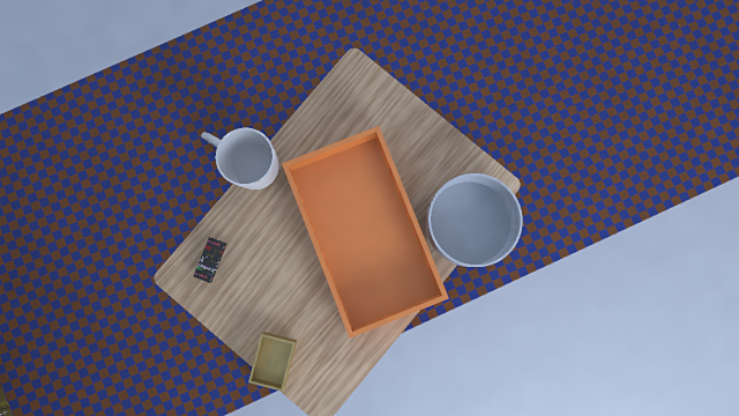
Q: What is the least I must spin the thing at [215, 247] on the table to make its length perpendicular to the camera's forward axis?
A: 70 degrees
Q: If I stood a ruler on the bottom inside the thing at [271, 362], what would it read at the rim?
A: 2.8 cm
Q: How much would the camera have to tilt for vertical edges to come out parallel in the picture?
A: 84 degrees
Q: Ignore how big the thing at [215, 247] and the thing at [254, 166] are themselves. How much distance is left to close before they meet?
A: 8.8 cm
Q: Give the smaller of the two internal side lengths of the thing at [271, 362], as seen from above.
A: 4.5 cm
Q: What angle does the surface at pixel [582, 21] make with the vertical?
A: 90 degrees
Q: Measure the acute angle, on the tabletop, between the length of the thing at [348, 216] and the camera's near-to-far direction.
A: 23 degrees
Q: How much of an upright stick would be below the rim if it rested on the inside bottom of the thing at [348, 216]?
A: 4.3 cm
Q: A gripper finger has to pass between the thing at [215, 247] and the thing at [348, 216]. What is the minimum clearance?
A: 12.5 cm
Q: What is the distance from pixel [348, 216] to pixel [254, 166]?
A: 16.5 cm
